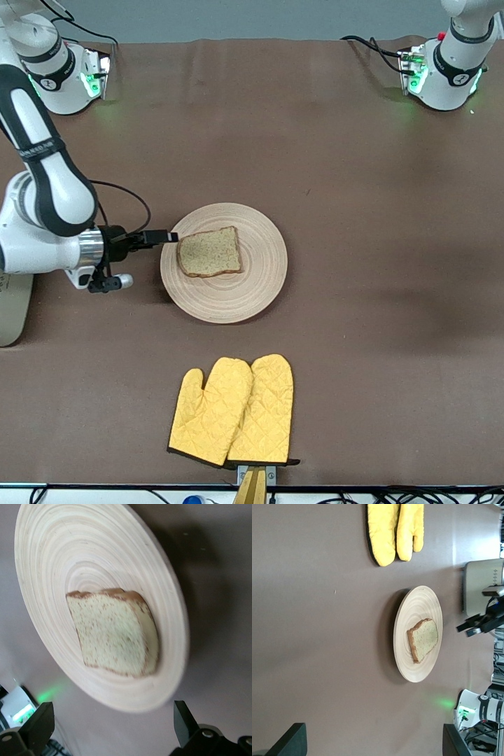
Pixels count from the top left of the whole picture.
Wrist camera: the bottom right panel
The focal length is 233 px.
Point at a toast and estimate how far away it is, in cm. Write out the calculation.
Pixel: (423, 638)
Edge pixels: (419, 621), (427, 653)
Size in pixels = √((427 - 419)² + (653 - 621)²) = 33 px
True size ≈ 11.2 cm
Depth = focal length · true size / size in pixels = 233 · 11.2 / 33 = 79.1 cm
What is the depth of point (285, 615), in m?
0.408
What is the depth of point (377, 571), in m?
0.589
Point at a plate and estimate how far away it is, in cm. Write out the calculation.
Pixel: (420, 665)
Edge pixels: (418, 586), (418, 681)
Size in pixels = 681 - 586 = 95 px
True size ≈ 29.3 cm
Depth = focal length · true size / size in pixels = 233 · 29.3 / 95 = 71.9 cm
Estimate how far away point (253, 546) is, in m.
0.354
